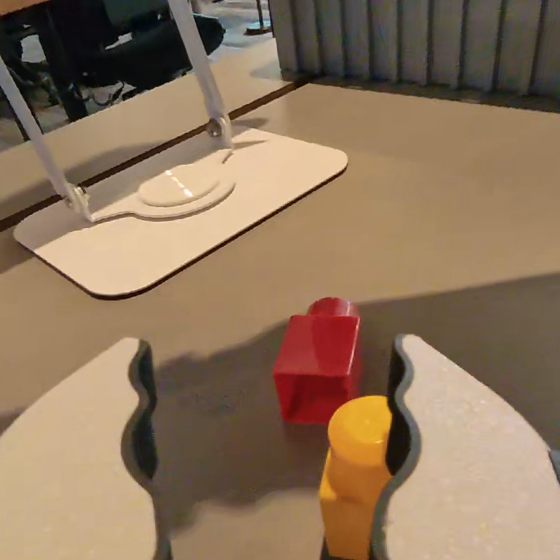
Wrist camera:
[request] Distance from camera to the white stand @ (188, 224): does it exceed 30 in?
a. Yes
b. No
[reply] b
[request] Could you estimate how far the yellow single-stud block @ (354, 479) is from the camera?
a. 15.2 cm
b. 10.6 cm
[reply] a
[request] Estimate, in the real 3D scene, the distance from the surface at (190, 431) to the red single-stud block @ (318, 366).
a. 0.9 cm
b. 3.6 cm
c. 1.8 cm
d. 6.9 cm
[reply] d
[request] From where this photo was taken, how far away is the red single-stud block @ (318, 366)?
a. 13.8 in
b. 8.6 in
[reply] b
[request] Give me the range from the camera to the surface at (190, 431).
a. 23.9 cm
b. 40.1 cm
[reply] a
